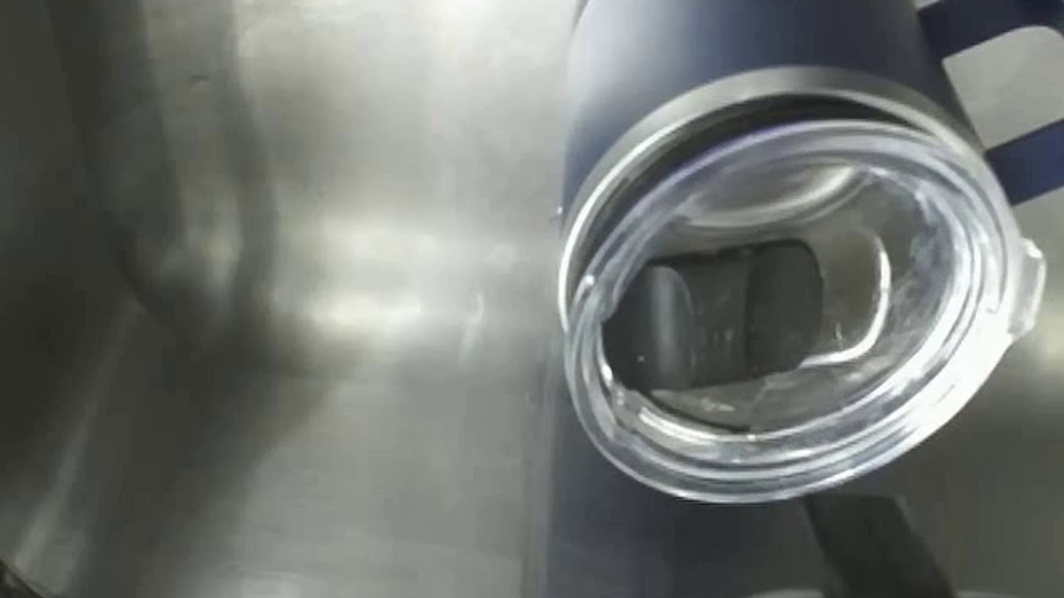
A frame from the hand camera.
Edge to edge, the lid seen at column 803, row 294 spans 3.5 inches.
